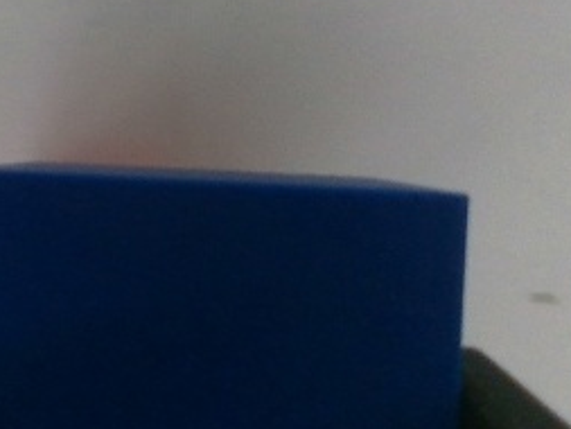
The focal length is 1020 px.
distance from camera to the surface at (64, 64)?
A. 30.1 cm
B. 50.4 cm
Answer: A.
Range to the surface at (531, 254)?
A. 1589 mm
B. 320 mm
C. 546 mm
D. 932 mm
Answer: B.
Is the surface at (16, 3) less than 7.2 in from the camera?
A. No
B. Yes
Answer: A.
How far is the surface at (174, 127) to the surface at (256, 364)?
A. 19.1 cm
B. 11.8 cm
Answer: A.
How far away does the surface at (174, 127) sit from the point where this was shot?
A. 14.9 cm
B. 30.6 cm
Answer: B.
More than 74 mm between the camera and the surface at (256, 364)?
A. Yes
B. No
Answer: A.
